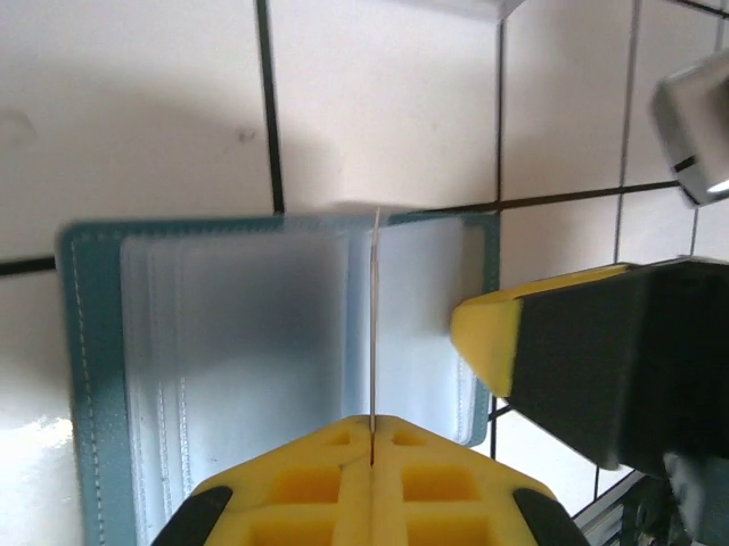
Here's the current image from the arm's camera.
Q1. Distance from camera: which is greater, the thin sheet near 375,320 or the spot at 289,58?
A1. The thin sheet near 375,320.

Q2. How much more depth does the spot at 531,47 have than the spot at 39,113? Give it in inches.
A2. 3.3 in.

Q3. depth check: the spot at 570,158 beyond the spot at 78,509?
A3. Yes.

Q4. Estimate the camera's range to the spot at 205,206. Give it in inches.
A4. 5.0 in.

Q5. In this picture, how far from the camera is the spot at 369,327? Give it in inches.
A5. 6.3 in.

